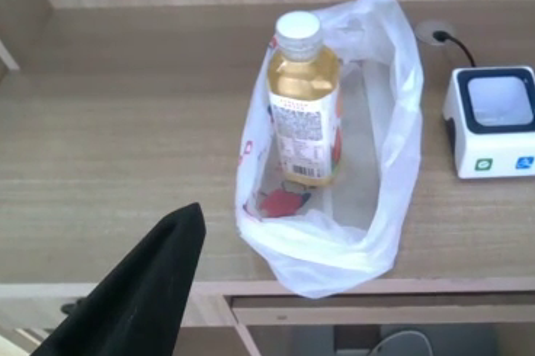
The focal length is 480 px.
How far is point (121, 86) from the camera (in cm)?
59.7
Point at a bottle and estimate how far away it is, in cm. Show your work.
Location: (306, 63)
Opposite edges: (270, 99), (338, 98)
Size in the image = √((338 - 270)² + (99 - 98)²) = 68 px
Actual size ≈ 5.9 cm
Distance = focal length · actual size / size in the image = 480 · 5.9 / 68 = 41.6 cm
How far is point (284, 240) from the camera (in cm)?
36.9
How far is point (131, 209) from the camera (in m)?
0.493
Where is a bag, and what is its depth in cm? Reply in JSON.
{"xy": [329, 244], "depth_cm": 37.2}
